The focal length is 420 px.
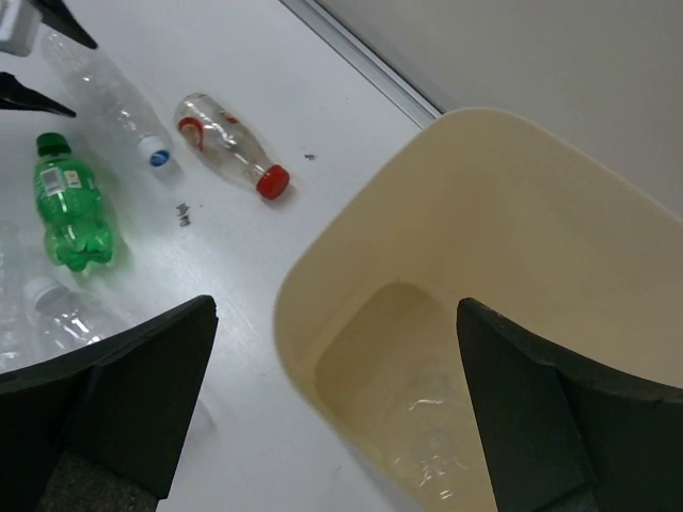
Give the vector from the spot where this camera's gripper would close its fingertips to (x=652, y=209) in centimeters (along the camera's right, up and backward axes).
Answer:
(17.4, 4.3, -8.1)

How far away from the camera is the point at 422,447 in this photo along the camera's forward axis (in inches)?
16.37

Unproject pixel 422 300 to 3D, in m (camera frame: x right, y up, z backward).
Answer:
(0.080, -0.053, -0.472)

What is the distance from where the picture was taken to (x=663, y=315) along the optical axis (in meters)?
0.248

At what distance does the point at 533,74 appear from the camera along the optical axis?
43.8 centimetres

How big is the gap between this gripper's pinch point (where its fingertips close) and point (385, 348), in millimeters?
314

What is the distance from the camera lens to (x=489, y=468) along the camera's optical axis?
0.378ft

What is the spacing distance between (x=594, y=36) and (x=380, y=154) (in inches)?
10.18

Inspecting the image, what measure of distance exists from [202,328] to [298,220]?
0.366 m

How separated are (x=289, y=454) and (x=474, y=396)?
0.327m

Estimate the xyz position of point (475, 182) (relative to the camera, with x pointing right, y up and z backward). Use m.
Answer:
(0.083, 0.047, -0.281)

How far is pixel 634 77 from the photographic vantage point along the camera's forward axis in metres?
0.364

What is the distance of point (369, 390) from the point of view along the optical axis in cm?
43.1

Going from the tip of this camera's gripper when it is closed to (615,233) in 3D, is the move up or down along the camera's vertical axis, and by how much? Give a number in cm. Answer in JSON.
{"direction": "up", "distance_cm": 3.1}

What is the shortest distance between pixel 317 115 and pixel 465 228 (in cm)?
30.5

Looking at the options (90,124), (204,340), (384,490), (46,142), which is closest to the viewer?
(204,340)

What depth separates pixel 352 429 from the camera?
0.416 m

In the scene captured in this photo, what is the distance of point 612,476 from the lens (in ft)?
0.207

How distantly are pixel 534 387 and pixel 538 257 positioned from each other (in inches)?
9.67

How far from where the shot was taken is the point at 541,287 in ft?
1.078

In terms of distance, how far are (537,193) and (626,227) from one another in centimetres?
5.4

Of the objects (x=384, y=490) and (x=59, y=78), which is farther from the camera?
(x=59, y=78)

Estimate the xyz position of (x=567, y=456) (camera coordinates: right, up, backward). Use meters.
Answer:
(0.039, -0.036, -0.074)

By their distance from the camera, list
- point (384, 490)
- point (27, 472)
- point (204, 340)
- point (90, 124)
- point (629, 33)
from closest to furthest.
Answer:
point (27, 472), point (204, 340), point (629, 33), point (384, 490), point (90, 124)

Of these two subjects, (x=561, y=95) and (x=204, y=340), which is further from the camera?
(x=561, y=95)

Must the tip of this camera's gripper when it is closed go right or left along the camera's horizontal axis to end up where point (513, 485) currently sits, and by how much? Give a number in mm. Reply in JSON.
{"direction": "right", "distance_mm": 44}
